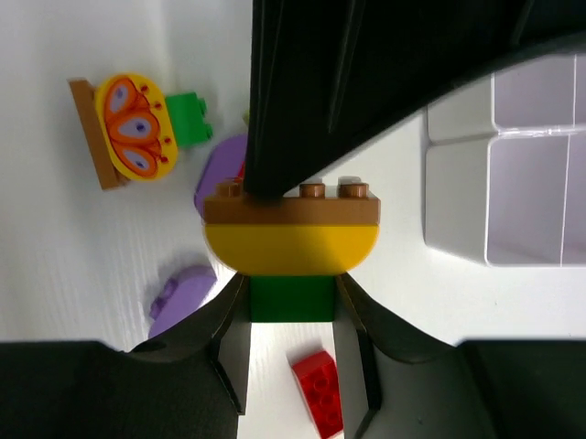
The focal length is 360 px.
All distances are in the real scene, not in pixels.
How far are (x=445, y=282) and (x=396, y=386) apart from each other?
12.10 inches

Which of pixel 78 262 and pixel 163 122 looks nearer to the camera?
pixel 163 122

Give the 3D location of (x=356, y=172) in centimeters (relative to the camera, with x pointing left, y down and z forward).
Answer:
(-4.6, -4.2, 29.4)

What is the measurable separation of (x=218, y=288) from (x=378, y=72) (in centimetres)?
21.2

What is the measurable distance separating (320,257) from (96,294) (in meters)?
0.19

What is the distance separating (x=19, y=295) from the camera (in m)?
0.23

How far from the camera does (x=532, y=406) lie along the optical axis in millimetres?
30

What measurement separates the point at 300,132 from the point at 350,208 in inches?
1.35

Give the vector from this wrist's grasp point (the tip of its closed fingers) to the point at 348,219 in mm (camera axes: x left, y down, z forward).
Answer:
(-20, -23, -22)

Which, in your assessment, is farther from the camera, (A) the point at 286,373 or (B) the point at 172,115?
(A) the point at 286,373

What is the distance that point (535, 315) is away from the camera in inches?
14.84

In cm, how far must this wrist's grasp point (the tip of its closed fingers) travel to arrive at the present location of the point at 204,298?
11.1

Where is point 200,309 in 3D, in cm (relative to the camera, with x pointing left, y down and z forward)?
(2.7, 2.4, 9.9)

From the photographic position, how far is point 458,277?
0.34 m

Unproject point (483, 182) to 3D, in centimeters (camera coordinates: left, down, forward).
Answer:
(-12.9, -2.9, 25.1)

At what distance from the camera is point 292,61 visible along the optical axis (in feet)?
0.31

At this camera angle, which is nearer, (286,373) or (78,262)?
(78,262)

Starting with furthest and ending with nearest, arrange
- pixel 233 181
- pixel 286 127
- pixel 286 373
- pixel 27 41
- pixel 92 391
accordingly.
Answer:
pixel 286 373, pixel 27 41, pixel 233 181, pixel 286 127, pixel 92 391

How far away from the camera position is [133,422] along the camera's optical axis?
0.04 meters

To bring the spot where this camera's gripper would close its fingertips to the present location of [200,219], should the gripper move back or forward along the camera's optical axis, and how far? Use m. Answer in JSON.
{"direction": "forward", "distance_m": 0.110}

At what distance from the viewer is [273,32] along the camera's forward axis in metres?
0.09

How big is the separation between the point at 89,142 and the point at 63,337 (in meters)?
0.13

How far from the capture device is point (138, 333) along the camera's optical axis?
0.832 ft

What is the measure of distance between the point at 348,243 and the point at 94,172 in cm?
18.8

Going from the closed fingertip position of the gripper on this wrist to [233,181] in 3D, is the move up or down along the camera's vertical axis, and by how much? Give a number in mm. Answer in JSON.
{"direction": "up", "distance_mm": 37}

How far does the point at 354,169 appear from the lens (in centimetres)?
29.3

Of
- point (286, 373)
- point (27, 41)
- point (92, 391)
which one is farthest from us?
point (286, 373)
